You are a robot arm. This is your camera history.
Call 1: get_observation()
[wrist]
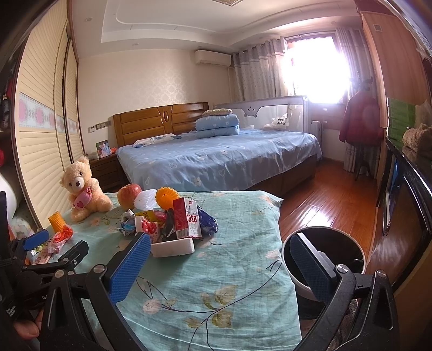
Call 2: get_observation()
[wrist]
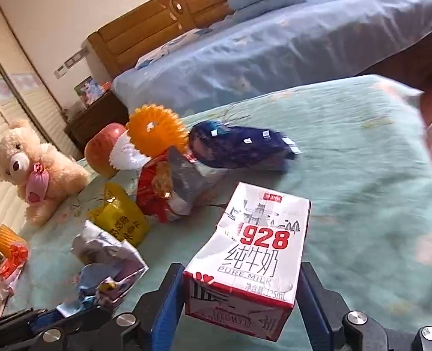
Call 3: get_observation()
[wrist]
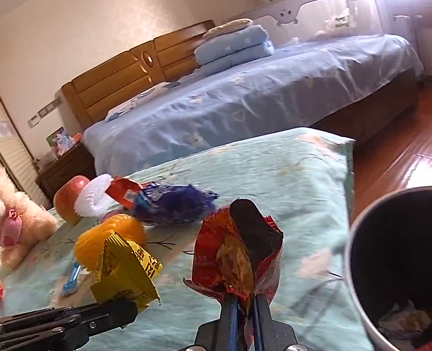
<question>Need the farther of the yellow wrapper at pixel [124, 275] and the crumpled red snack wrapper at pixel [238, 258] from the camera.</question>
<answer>Of the yellow wrapper at pixel [124, 275] and the crumpled red snack wrapper at pixel [238, 258], the more remote from the camera is the yellow wrapper.</answer>
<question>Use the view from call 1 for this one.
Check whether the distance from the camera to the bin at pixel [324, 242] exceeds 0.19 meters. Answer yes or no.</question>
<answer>yes</answer>
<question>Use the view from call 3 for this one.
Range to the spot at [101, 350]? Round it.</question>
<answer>In camera coordinates, the spot at [101, 350] has a depth of 0.2 meters.</answer>
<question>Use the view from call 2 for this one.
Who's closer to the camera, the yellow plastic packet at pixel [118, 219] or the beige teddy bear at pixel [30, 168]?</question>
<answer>Between the yellow plastic packet at pixel [118, 219] and the beige teddy bear at pixel [30, 168], the one that comes first in depth is the yellow plastic packet.</answer>
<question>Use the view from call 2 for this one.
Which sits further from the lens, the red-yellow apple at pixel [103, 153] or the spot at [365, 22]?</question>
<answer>Comparing the red-yellow apple at pixel [103, 153] and the spot at [365, 22], the more distant object is the spot at [365, 22].</answer>
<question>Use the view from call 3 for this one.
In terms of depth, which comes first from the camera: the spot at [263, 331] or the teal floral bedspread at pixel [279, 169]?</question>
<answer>Measured from the camera, the closer of the spot at [263, 331] and the teal floral bedspread at pixel [279, 169] is the spot at [263, 331].</answer>
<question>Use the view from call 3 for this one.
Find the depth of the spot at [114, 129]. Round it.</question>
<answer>By my estimate, the spot at [114, 129] is 1.1 meters from the camera.</answer>
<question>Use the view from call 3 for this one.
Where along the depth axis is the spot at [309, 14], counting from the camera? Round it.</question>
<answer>The spot at [309, 14] lies at roughly 1.8 meters from the camera.</answer>
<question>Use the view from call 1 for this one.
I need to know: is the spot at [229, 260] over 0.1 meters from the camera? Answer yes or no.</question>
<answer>yes</answer>
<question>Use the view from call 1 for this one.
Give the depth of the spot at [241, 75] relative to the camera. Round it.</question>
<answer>Relative to the camera, the spot at [241, 75] sits at a depth of 2.9 meters.</answer>
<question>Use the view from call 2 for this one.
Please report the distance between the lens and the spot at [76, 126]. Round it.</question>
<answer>Looking through the camera, the spot at [76, 126] is about 2.0 meters away.</answer>
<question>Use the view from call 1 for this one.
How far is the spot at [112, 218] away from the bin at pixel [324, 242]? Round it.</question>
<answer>The real-world distance between the spot at [112, 218] and the bin at pixel [324, 242] is approximately 0.6 meters.</answer>
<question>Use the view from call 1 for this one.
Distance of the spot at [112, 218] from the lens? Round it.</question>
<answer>The spot at [112, 218] lies at roughly 0.5 meters from the camera.</answer>
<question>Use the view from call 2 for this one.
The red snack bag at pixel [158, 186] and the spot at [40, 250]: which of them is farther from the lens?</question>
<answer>Of the red snack bag at pixel [158, 186] and the spot at [40, 250], the more distant from the viewpoint is the spot at [40, 250].</answer>
